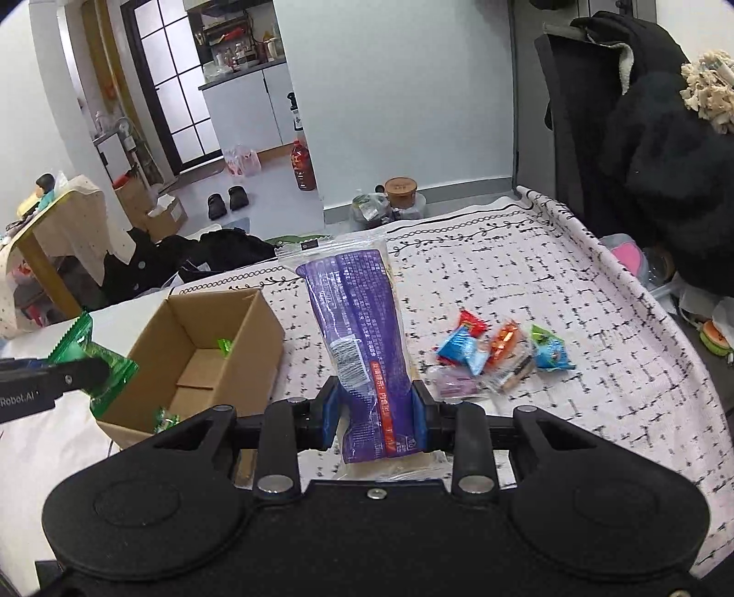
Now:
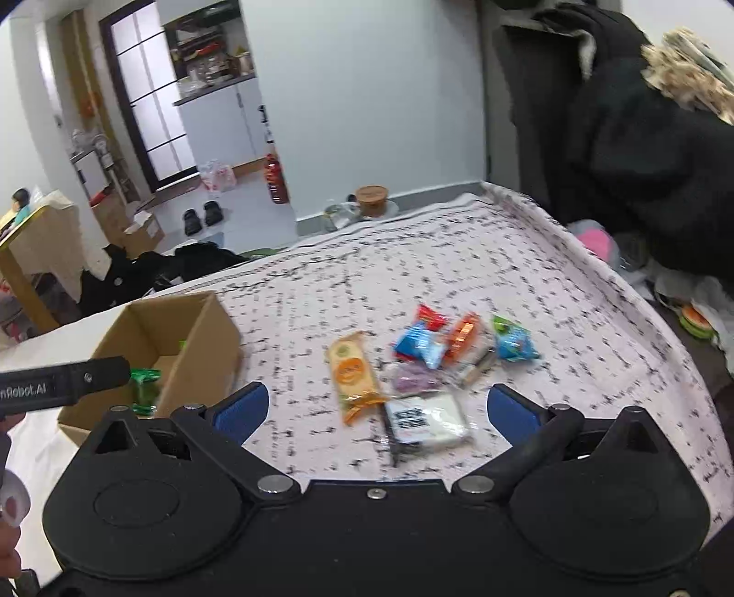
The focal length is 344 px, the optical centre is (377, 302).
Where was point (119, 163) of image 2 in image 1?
[142, 146]
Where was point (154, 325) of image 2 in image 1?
[193, 319]
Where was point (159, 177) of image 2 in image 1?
[183, 160]
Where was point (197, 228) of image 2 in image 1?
[222, 213]
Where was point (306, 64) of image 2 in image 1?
[338, 54]
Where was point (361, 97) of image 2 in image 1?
[392, 88]
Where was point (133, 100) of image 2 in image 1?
[157, 83]
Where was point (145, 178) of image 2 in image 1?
[168, 160]
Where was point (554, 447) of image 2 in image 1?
on the gripper
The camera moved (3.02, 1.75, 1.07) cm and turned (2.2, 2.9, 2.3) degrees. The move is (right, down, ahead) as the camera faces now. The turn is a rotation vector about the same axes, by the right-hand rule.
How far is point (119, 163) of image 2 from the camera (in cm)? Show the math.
Same point in image 1: (142, 146)
Lens distortion: too large to triangulate
Estimated depth ~ 220.1 cm
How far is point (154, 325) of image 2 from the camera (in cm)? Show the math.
Same point in image 1: (193, 319)
Lens distortion: too large to triangulate
Estimated depth ~ 37.3 cm
